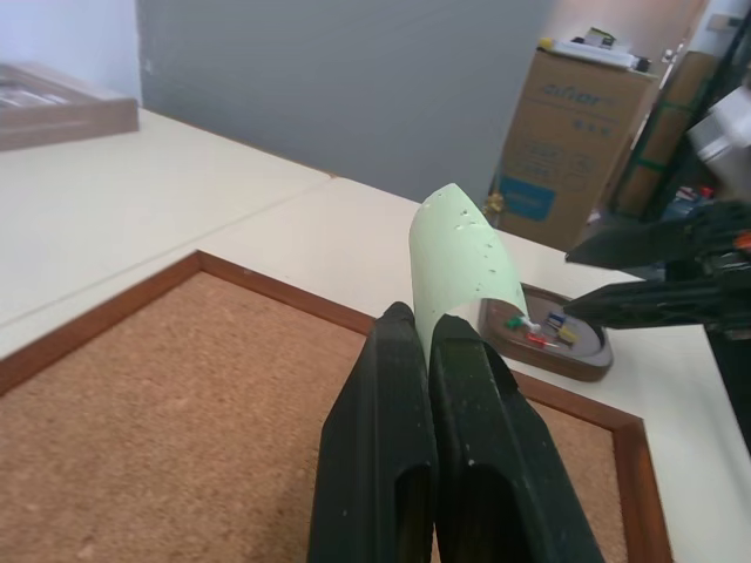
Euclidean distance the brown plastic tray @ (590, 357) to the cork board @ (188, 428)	25 centimeters
